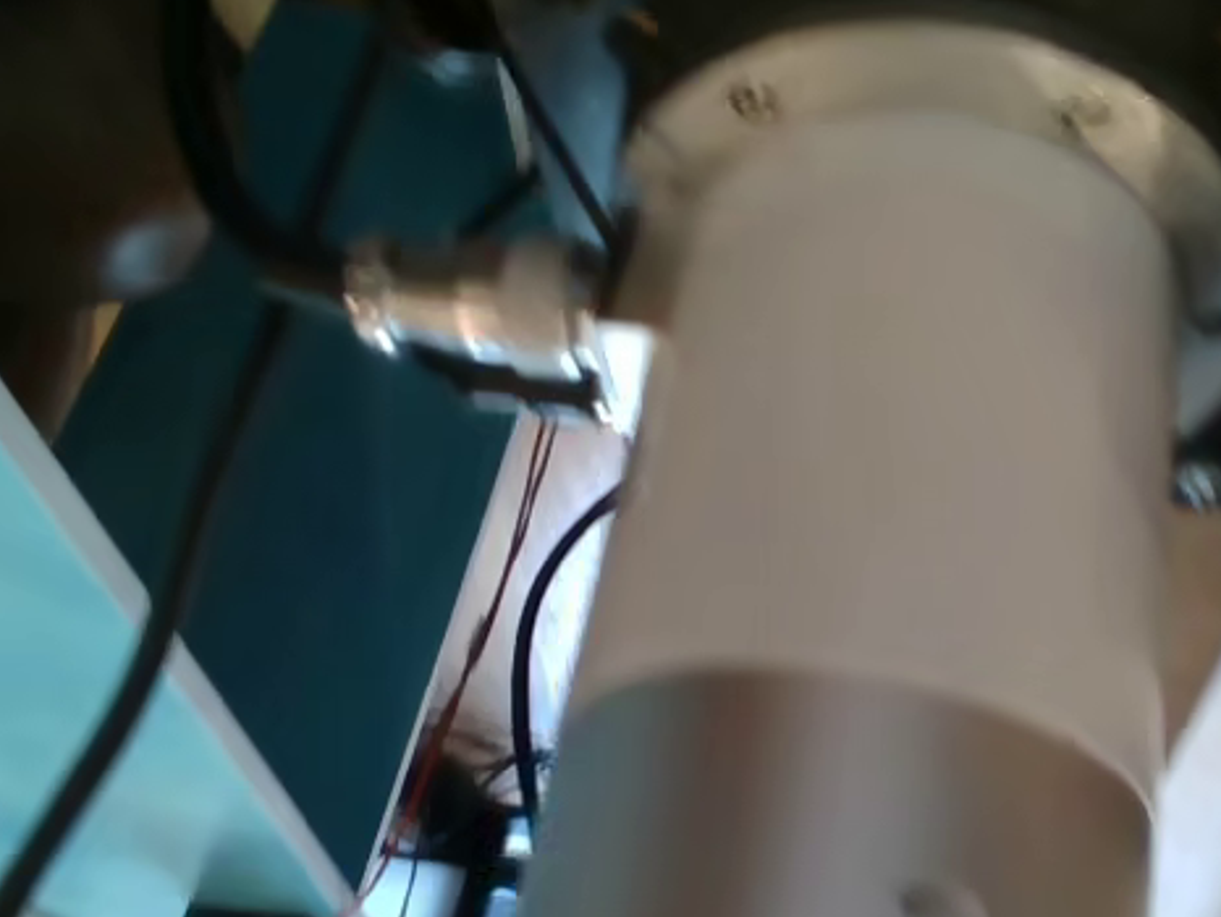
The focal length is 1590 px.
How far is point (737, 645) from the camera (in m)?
0.21
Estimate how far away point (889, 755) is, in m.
0.20
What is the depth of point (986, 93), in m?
0.26
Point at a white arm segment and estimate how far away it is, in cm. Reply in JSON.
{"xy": [884, 719], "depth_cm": 20.2}
